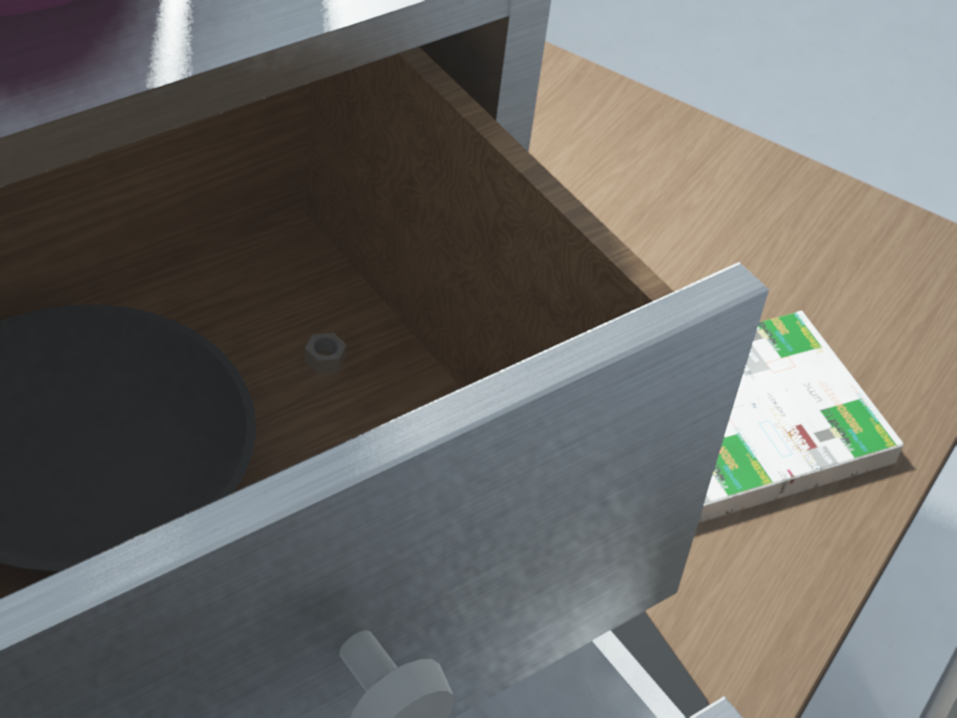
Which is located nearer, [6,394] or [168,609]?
[168,609]

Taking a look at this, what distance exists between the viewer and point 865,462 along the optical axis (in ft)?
4.06

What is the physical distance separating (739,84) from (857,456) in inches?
66.86

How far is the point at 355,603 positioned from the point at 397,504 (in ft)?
0.12

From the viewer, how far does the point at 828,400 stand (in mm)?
1266

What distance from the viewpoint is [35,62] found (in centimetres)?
45.4

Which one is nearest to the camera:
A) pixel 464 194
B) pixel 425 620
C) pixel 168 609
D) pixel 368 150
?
pixel 168 609

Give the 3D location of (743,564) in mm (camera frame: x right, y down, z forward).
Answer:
(185, 144, 1178)

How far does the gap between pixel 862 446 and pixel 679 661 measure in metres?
0.24

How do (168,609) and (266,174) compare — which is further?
(266,174)

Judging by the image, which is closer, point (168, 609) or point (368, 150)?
point (168, 609)

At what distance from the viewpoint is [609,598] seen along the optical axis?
1.695ft

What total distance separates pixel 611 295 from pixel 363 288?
157mm

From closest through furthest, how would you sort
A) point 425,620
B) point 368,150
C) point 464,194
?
point 425,620 → point 464,194 → point 368,150

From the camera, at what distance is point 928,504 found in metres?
2.23

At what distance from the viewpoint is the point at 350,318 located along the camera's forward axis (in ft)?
2.02

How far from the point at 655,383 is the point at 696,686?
2.265 ft

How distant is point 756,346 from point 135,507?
825 mm

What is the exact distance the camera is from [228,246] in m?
0.64

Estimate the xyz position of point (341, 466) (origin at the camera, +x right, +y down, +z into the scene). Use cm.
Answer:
(-3.2, 2.5, 39.0)

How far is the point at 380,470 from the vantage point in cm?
39.2

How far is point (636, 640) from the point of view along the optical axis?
1116mm

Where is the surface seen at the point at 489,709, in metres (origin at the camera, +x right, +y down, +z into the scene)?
(0.005, 0.142, 0.684)
